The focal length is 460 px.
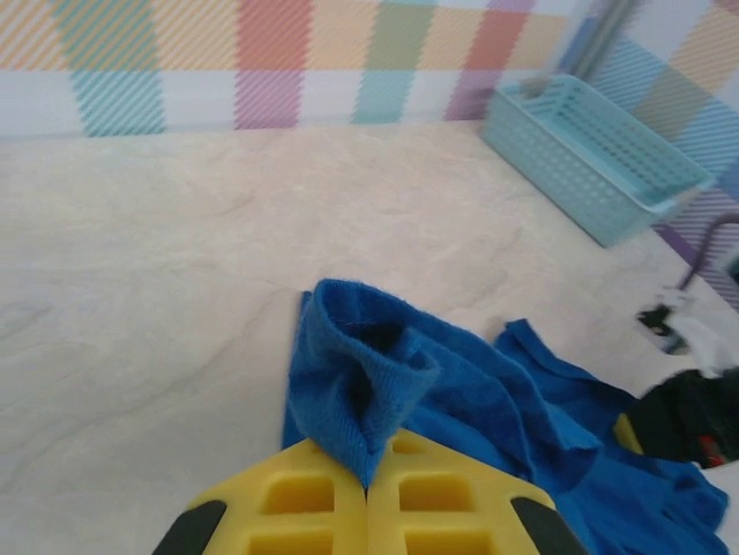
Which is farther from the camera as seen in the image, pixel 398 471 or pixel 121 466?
pixel 121 466

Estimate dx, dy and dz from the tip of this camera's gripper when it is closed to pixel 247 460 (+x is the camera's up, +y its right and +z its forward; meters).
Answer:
(-0.103, -0.088, 0.250)

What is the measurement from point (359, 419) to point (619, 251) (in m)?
0.67

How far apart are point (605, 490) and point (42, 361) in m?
0.45

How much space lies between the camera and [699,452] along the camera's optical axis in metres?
0.32

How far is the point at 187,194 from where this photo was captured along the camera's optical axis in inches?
19.78

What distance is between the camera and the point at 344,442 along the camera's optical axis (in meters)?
0.07

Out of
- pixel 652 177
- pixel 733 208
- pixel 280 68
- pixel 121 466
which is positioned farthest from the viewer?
pixel 652 177

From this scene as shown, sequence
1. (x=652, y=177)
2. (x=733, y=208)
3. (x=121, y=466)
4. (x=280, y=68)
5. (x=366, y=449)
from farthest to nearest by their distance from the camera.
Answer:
(x=652, y=177), (x=733, y=208), (x=280, y=68), (x=121, y=466), (x=366, y=449)

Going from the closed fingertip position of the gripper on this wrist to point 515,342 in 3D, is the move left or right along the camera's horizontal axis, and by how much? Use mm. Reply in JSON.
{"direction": "right", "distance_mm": 149}

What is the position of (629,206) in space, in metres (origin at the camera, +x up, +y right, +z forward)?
(0.092, 0.337, 0.568)

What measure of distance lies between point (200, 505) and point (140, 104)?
56.9 cm

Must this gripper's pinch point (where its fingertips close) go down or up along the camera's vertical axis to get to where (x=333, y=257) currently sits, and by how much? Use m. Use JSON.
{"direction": "up", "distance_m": 0.059}

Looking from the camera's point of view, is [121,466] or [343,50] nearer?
[121,466]

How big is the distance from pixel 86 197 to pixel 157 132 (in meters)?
0.14

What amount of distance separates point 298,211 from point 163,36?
23.3 centimetres

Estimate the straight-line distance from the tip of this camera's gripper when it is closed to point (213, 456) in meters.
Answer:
0.29

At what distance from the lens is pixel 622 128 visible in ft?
2.40

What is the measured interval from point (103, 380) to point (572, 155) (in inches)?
23.64

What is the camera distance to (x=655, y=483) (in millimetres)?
339

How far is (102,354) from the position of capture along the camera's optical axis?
0.37 meters

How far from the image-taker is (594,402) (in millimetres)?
434

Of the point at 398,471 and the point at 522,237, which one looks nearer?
the point at 398,471

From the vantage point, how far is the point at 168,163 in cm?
52.6

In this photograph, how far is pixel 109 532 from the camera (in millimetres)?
295

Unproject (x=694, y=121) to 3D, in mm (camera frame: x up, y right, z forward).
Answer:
(236, 499, 674)

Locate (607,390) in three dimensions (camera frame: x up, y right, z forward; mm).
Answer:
(-108, 239, 439)
